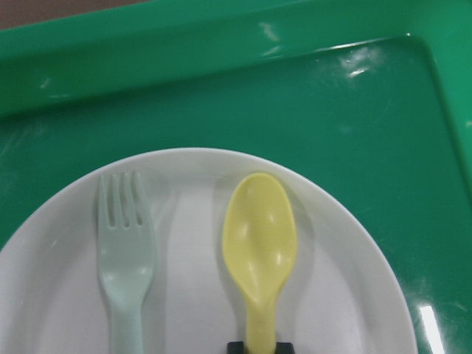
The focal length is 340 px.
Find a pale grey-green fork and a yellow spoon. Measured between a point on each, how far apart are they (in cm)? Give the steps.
Pale grey-green fork: at (125, 251), depth ~ 15.4 cm
Yellow spoon: at (259, 243), depth ~ 15.3 cm
Difference across the image ~ 6.0 cm
Depth difference = 15.4 - 15.3 = 0.1 cm
Distance = sqrt(difference across the image**2 + depth difference**2) = sqrt(6.0**2 + 0.1**2) = 6.0 cm
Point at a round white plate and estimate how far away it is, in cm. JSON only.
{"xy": [192, 316], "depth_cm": 15.7}
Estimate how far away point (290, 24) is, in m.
0.161
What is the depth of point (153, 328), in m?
0.156
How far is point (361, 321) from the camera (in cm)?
15.7
